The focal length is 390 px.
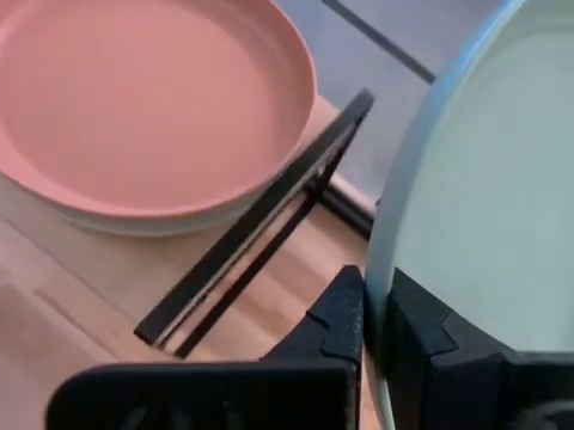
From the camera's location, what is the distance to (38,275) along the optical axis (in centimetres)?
35.2

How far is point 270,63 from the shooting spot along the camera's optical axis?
261mm

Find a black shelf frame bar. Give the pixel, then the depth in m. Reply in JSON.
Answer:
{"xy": [239, 237], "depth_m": 0.208}

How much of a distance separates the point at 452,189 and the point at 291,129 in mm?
142

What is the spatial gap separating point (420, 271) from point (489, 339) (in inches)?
2.15

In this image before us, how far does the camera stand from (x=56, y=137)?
0.733ft

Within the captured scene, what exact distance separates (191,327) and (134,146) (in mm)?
187

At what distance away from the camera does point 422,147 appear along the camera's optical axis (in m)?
0.081

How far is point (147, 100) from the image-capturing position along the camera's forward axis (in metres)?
0.243

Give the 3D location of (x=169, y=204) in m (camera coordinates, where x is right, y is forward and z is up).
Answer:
(-0.062, 0.217, 0.005)

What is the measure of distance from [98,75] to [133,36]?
36mm

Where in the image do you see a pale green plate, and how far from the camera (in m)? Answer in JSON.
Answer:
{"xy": [553, 179], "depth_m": 0.132}

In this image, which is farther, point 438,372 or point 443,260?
point 443,260

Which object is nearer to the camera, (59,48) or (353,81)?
(59,48)

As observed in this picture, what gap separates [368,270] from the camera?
0.086m

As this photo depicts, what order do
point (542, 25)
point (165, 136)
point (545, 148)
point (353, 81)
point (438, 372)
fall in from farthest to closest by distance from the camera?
point (353, 81) → point (165, 136) → point (545, 148) → point (542, 25) → point (438, 372)

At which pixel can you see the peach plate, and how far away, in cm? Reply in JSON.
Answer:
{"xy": [122, 97], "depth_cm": 24.1}

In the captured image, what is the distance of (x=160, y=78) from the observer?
25.0 centimetres

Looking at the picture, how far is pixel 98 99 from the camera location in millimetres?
238

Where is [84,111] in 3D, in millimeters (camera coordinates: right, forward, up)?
(-113, 233, 58)
